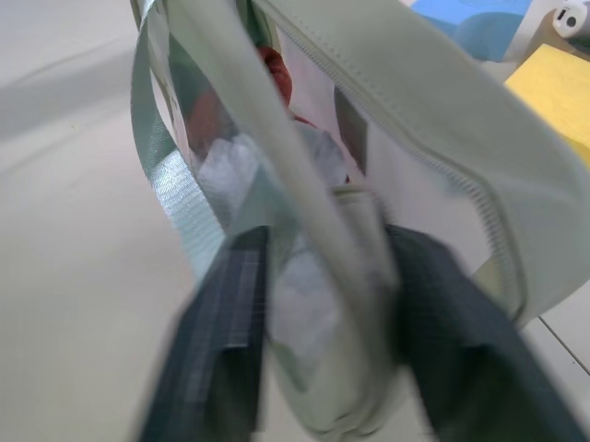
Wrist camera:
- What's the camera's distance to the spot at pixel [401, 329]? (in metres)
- That's 0.073 metres.
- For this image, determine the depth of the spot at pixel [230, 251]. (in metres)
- Somewhere near 0.074 metres.
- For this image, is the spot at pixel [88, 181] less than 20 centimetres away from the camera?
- No
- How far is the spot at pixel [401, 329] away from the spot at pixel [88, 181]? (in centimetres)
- Roughly 28.2 centimetres.
